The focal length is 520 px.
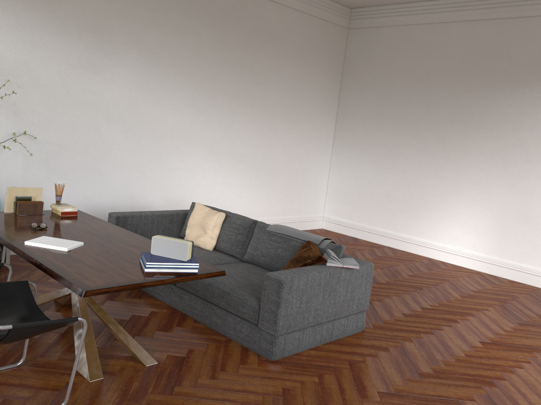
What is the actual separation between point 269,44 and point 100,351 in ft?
18.9

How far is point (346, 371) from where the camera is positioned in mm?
3869

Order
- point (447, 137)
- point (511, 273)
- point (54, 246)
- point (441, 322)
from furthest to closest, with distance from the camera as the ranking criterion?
point (447, 137), point (511, 273), point (441, 322), point (54, 246)

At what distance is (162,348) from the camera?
3.90 m

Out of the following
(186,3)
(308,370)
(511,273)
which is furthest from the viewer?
(511,273)

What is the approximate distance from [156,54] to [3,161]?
7.64 feet

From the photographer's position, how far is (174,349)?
3.90m

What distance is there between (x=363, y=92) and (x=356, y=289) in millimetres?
5412

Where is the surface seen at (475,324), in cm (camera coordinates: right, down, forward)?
(210, 125, 533)

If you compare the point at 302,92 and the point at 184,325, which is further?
the point at 302,92

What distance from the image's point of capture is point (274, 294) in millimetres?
3863

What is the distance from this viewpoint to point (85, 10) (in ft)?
19.6

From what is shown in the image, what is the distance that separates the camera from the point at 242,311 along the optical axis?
4.11m

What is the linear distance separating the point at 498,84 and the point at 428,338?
4.47 meters

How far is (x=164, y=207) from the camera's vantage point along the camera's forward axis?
722cm

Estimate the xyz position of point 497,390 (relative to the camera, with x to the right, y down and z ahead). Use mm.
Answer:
(1695, 1405, 3862)

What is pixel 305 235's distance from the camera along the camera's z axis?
489 cm

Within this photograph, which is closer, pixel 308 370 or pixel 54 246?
pixel 54 246

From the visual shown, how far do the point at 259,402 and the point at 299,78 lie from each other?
6398 millimetres

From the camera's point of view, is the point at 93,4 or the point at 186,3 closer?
the point at 93,4

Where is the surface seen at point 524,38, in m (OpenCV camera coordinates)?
(3.53, -2.27, 7.31)

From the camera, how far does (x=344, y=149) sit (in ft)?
31.1

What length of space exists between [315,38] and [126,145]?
3.95 m
